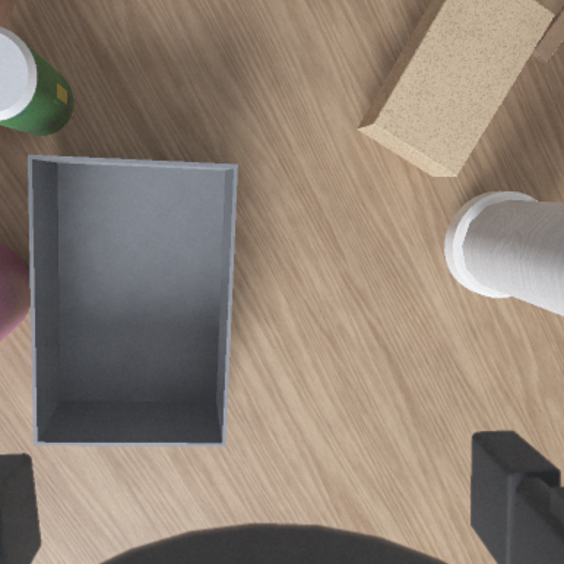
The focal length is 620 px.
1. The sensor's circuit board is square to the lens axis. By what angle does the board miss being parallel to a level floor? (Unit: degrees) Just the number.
13
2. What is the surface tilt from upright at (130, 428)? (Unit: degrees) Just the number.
0
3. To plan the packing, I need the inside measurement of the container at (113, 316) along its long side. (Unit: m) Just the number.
0.199
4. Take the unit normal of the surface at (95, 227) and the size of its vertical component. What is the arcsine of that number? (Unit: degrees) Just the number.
90
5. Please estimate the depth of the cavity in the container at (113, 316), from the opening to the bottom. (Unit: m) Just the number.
0.086
